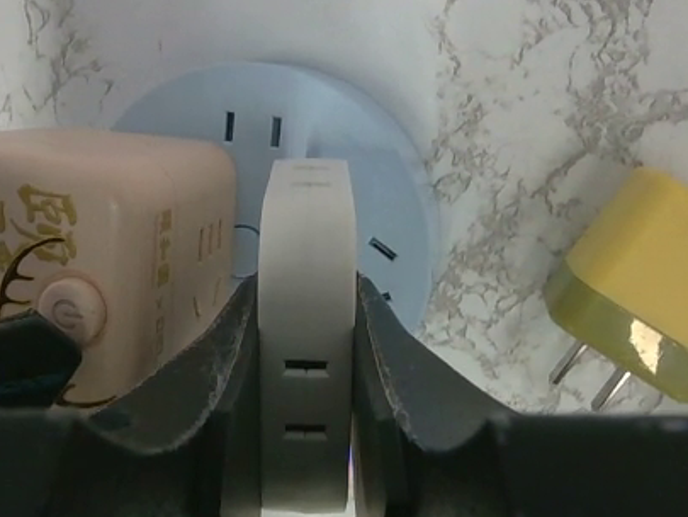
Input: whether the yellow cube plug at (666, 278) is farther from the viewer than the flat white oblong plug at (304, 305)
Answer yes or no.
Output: yes
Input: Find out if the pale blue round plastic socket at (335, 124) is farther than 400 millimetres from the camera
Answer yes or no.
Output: no
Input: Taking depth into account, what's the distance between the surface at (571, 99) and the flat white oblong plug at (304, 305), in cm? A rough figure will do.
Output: 11 centimetres
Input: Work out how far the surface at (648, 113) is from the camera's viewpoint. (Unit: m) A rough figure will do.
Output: 0.18 metres
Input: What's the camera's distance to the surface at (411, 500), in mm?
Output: 65 millimetres
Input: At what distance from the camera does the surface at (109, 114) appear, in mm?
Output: 206 millimetres
